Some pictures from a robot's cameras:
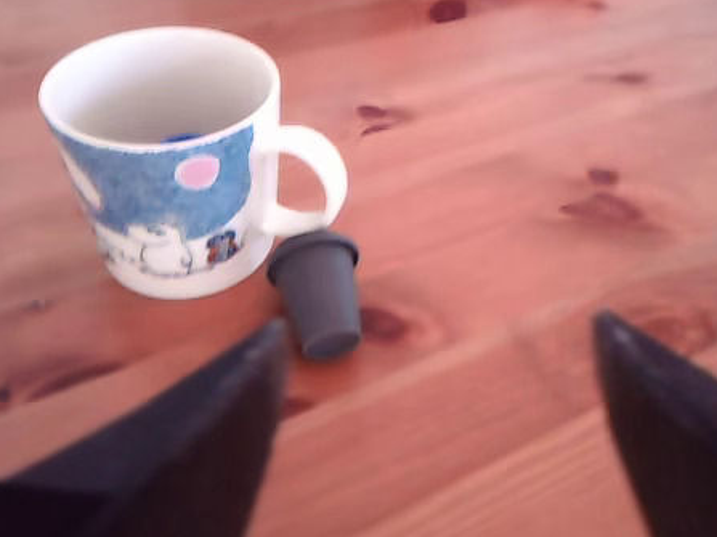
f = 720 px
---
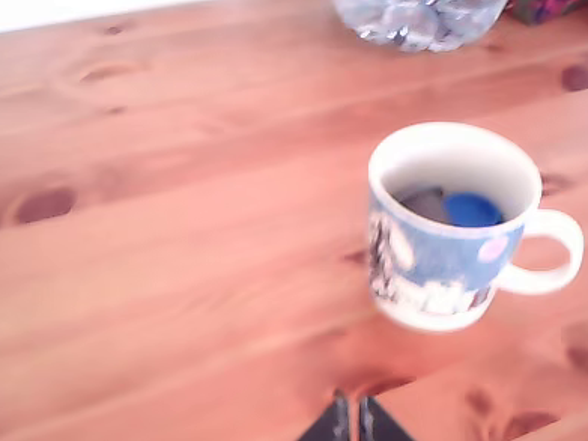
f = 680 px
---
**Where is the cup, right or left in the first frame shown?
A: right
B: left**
B: left

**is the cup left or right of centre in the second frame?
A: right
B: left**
A: right

